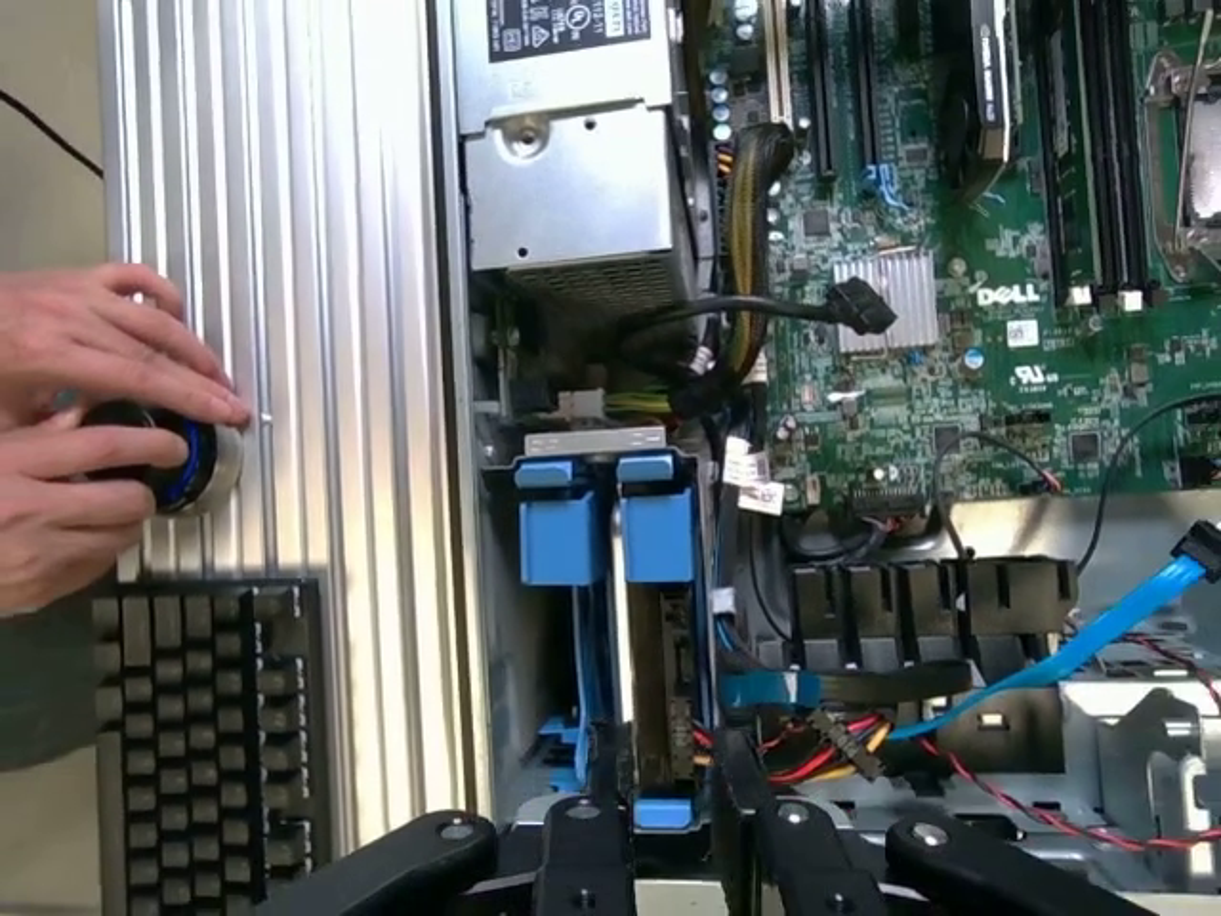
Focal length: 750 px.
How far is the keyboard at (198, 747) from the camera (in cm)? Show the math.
Real size ≈ 12.3 cm
Opposite edges: (98, 751), (325, 743)
Size in pixels = √((325 − 98)² + (751 − 743)²) = 227 px
Distance = focal length × real size ÷ size in pixels = 750 × 12.3 ÷ 227 = 40.6 cm
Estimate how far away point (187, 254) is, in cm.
43.8
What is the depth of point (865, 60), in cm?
34.9
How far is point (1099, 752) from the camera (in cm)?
25.9
